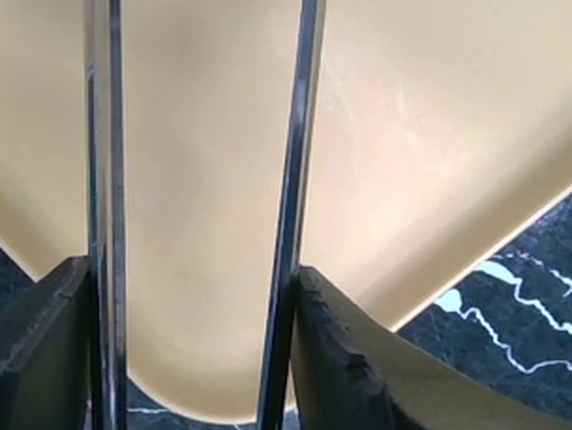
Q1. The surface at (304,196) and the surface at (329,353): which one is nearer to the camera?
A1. surface at (329,353)

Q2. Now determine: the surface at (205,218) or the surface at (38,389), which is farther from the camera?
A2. surface at (205,218)

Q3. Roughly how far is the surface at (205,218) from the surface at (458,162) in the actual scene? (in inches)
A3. 2.8

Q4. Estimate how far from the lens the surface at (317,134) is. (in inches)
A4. 7.9

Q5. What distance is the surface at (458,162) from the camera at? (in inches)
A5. 8.1

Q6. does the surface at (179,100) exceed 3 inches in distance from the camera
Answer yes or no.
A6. Yes.

